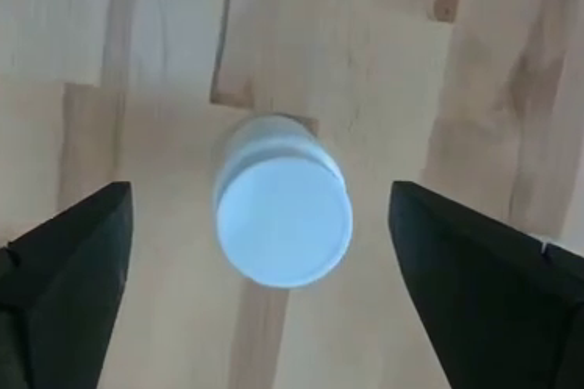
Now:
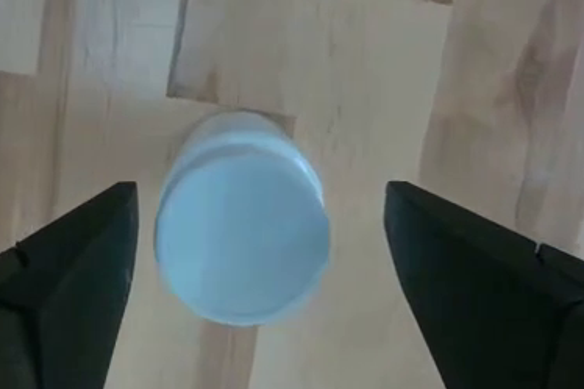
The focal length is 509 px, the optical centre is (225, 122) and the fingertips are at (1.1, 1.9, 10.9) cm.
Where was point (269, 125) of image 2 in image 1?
[298, 127]
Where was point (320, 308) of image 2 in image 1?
[344, 283]
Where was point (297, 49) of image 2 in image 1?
[320, 61]
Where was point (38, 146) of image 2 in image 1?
[101, 146]
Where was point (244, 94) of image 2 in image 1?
[276, 100]
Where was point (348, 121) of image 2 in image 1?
[365, 123]
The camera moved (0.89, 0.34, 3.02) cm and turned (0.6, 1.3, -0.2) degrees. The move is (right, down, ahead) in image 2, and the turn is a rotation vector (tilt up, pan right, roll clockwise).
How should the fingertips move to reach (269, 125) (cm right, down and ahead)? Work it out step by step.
Same point in image 1: (298, 127)
Lens distortion: small
Without the rotation = (298, 127) rotated by (-0.6, -1.3, 0.2) degrees = (286, 133)
Shift in x = 286 − 269 = 17 px
Pixels from centre = 286 − 225 = 61 px
Depth = (focal length × move right − pixels from centre × move ahead) / shift = (509 × 0.89 − 61 × 3.02) / 17 = (453.01 − 184.22) / 17 = 268.79 / 17 = 15.8 cm
Right of the camera = (x − centre x) × depth / focal length = (269 − 225) × 15.8 / 509 = 1.4 cm
Down from the camera = (y − centre y) × depth / focal length = (125 − 122) × 15.8 / 509 = 0.1 cm
From the fingertips = (right, down, depth) − fingertips = (1.4, 0.1, 15.8) − (1.1, 1.9, 10.9) = (0.3, -1.8, 4.9) cm
If I closed now, would that point be between the fingertips? no
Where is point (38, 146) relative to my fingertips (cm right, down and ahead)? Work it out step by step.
Same point in image 1: (101, 146)
Lens distortion: small
Without the rotation = (101, 146) rotated by (-0.6, -1.3, 0.2) degrees = (89, 151)
Shift in x = 89 − 38 = 51 px
Pixels from centre = 89 − 225 = -136 px
Depth = (focal length × move right − pixels from centre × move ahead) / shift = (509 × 0.89 − (-136) × 3.02) / 51 = (453.01 − (-410.72)) / 51 = 863.73 / 51 = 16.9 cm
Right of the camera = (x − centre x) × depth / focal length = (38 − 225) × 16.9 / 509 = -6.2 cm
Down from the camera = (y − centre y) × depth / focal length = (146 − 122) × 16.9 / 509 = 0.8 cm
From the fingertips = (right, down, depth) − fingertips = (-6.2, 0.8, 16.9) − (1.1, 1.9, 10.9) = (-7.3, -1.1, 6.0) cm
If I closed now, would that point be between the fingertips? no
